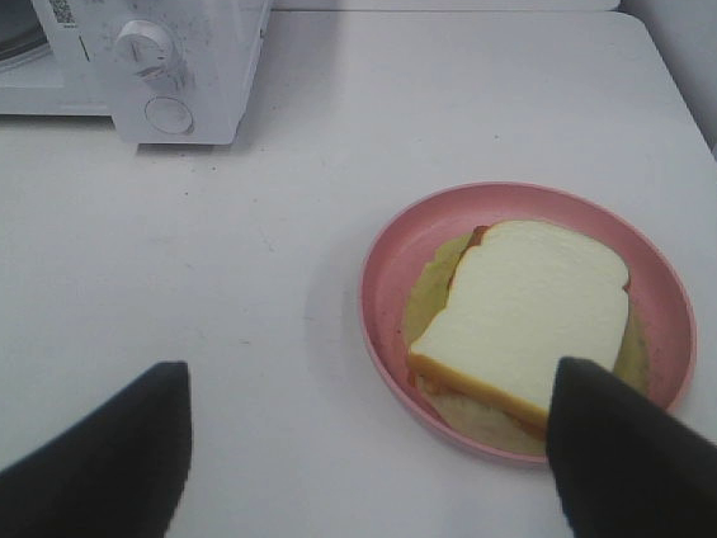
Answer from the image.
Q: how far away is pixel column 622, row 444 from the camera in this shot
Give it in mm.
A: Around 93 mm.
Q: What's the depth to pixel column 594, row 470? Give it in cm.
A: Its depth is about 10.3 cm.
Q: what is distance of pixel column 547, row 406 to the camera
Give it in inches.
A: 13.3 in from the camera.
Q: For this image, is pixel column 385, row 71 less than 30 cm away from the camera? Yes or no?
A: no
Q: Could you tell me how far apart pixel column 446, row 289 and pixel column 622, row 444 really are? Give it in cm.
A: My estimate is 31.6 cm.
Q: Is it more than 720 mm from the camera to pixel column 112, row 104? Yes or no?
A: no
